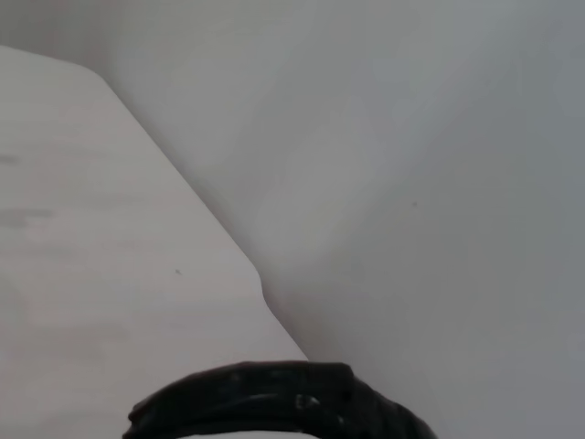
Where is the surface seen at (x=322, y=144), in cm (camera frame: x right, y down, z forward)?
(2.2, -7.1, 50.9)

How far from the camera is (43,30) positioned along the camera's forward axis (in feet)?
2.72

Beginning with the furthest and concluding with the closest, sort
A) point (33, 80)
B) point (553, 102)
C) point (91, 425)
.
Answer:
point (33, 80)
point (553, 102)
point (91, 425)

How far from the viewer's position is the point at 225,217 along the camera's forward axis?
1.966 feet

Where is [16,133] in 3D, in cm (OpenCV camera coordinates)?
(-26.2, -8.2, 52.0)

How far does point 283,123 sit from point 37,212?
0.23 m

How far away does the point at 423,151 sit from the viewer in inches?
17.35

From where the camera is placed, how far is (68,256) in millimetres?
419

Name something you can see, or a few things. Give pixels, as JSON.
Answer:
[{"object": "handle", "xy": [274, 402]}]

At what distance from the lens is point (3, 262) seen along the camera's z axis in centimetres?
38.0

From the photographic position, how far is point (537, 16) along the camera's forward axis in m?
0.38

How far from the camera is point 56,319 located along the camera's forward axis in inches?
14.36

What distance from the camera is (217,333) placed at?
1.441 ft

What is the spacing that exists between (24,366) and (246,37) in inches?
15.18

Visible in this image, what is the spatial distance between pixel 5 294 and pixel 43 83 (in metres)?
0.35

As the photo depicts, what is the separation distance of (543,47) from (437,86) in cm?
8.0

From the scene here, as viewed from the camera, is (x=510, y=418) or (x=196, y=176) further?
(x=196, y=176)

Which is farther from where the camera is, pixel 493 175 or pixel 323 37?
pixel 323 37
